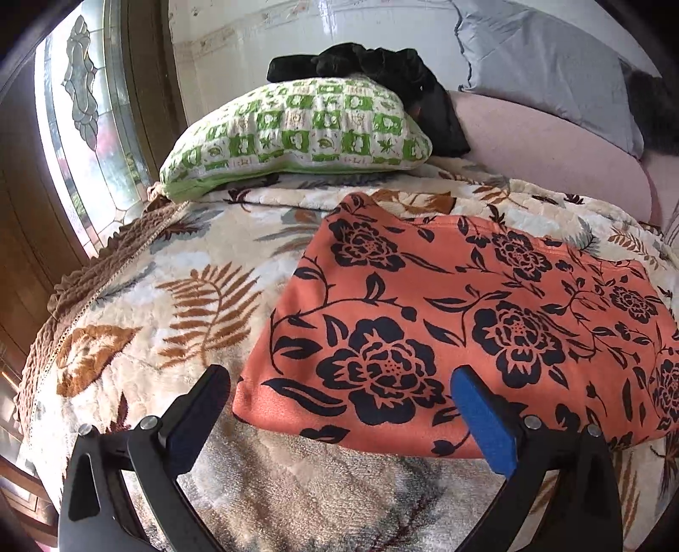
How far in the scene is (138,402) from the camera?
0.15m

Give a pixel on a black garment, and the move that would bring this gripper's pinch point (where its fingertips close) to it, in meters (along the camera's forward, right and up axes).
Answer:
(382, 72), offset (0.276, 0.094, 0.507)

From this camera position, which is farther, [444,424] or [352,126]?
[352,126]

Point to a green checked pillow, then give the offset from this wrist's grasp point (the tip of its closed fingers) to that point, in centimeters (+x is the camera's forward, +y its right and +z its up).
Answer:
(296,136), offset (23.0, -6.7, 28.4)

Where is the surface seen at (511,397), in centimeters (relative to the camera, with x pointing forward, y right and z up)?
(12.4, 10.5, -6.4)

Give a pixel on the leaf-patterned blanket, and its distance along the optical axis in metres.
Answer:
[161,297], 0.259 metres

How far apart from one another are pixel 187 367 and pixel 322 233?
6.55 inches

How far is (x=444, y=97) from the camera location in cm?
41.0

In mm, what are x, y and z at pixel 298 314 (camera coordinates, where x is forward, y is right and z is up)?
(182, -28, -15)

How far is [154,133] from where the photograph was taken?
0.65 meters

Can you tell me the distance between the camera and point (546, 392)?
0.12m

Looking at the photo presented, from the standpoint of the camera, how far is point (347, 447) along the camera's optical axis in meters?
0.13

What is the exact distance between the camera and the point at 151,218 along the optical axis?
1.392 feet

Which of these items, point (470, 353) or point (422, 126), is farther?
point (422, 126)

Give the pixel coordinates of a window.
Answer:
(84, 128)

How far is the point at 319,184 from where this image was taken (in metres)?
0.42

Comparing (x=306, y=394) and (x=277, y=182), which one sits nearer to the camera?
(x=306, y=394)

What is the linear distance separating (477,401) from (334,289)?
13.0 centimetres

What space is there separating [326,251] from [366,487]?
0.18 meters

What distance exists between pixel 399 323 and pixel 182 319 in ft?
0.68

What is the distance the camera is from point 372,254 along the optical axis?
235mm
